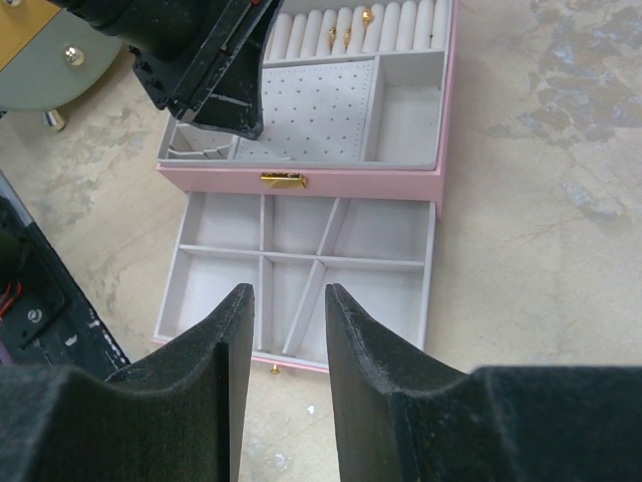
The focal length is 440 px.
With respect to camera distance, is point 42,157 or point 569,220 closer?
point 569,220

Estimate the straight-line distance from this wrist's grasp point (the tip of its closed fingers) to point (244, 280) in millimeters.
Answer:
240

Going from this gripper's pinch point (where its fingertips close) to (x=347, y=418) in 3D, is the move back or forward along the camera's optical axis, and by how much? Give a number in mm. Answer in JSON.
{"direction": "back", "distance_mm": 60}

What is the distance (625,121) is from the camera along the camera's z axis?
1.157 ft

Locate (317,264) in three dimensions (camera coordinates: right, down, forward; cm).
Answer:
(-0.3, 1.9, 34.4)

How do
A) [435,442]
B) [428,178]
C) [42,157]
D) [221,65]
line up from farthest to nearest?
[42,157] > [428,178] > [221,65] > [435,442]

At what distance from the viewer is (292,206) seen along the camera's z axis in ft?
1.27

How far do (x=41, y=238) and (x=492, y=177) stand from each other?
0.47 meters

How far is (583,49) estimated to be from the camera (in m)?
0.38

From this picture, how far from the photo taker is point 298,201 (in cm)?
38.9

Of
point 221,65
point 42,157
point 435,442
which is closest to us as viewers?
point 435,442

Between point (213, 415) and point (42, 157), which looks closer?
point (213, 415)

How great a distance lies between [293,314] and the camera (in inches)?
14.08

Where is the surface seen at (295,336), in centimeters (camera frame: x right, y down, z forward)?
(-2.1, 7.5, 34.1)

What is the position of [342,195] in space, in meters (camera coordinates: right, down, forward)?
(0.016, -0.035, 0.342)

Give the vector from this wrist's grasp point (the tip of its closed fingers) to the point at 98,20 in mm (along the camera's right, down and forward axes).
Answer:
(-96, -124, 55)

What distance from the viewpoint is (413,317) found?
334 mm

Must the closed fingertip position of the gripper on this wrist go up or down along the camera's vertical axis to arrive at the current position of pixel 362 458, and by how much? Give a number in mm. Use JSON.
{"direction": "down", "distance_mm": 18}

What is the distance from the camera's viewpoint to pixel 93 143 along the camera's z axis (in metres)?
0.50

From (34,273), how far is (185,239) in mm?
190

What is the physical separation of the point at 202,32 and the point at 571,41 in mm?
326

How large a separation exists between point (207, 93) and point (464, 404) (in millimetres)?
251

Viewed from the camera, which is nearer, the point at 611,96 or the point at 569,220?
the point at 569,220

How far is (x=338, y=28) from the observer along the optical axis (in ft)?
1.22

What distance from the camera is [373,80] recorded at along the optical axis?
334mm

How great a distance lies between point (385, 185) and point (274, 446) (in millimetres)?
216

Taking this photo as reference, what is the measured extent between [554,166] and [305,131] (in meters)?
0.20
